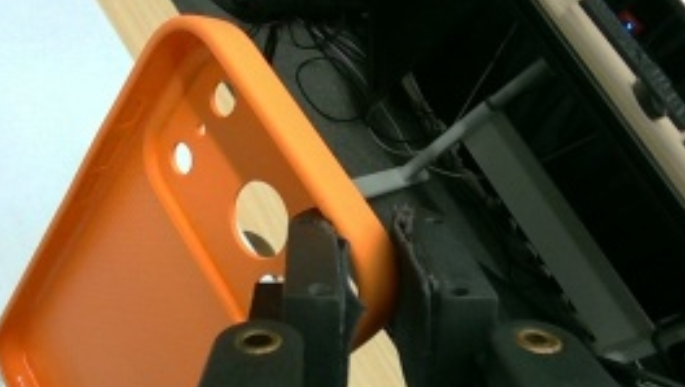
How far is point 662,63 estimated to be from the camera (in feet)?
4.708

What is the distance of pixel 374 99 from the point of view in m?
1.846

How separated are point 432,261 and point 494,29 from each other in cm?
176.7

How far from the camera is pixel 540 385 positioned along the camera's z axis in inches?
2.40

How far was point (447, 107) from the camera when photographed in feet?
6.169

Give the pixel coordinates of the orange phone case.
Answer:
(159, 287)

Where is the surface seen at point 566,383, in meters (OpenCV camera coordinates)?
(0.024, 0.021, 0.061)

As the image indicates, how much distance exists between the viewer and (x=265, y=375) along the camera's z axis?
0.202 feet

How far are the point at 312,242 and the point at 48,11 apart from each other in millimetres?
399

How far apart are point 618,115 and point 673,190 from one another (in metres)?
0.141

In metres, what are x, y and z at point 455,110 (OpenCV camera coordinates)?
(0.364, -0.267, 1.861)

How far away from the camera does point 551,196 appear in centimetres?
157.7

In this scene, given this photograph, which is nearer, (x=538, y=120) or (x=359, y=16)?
(x=538, y=120)

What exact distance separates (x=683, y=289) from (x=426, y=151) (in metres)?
0.823

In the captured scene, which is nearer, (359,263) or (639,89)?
(359,263)

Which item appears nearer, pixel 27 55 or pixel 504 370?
pixel 504 370

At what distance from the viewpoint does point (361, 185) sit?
1621mm

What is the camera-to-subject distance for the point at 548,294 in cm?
196.1
